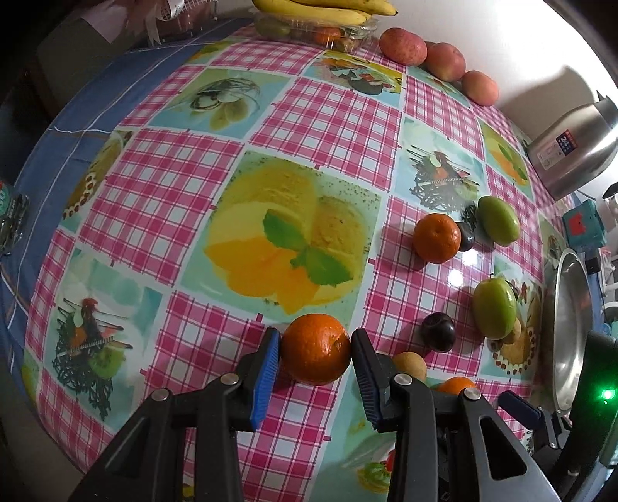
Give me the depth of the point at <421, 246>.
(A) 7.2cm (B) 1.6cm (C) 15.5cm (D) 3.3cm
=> (C) 15.5cm
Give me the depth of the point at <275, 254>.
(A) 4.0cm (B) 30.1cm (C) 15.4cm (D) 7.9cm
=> (C) 15.4cm
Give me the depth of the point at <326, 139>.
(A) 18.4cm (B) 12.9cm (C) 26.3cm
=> (A) 18.4cm
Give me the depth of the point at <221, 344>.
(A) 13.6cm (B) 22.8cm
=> (A) 13.6cm
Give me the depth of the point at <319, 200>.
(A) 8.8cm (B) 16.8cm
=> (B) 16.8cm
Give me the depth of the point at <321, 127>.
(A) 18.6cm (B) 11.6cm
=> (A) 18.6cm
